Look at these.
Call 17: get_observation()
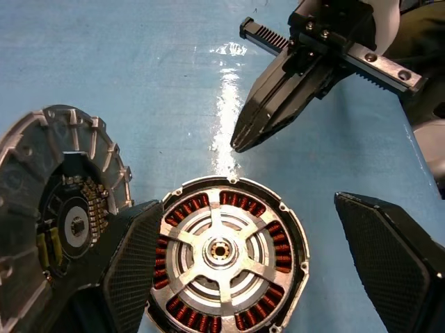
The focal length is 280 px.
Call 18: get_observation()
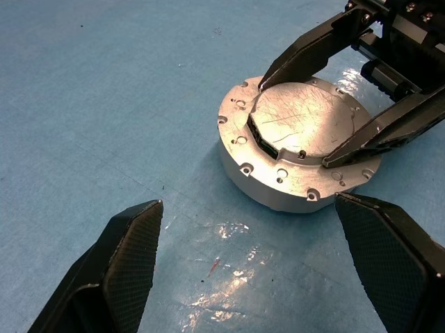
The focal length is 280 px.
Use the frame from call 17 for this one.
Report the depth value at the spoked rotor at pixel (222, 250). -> about 0.151 metres
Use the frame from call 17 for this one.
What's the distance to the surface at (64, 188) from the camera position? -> about 0.102 metres
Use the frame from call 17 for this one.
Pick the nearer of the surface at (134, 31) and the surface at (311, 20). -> the surface at (311, 20)
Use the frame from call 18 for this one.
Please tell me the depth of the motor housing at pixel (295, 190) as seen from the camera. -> about 0.134 metres
